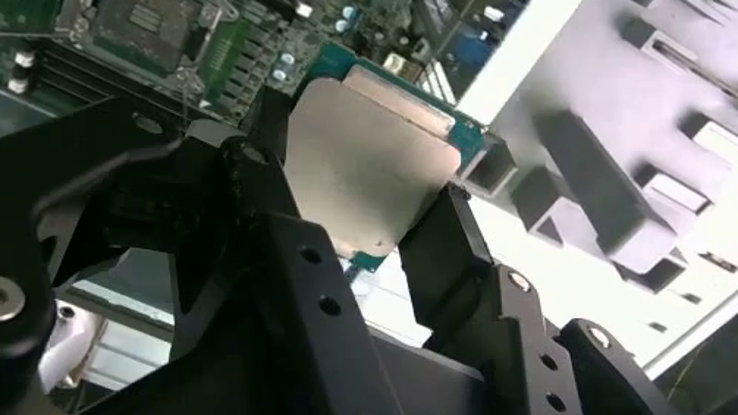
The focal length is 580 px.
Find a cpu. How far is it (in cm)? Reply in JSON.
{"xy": [367, 170], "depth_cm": 14.1}
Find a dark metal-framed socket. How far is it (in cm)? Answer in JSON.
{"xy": [145, 10], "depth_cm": 36.7}
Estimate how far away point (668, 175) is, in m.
0.426
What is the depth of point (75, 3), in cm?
36.1
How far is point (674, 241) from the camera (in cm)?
29.7
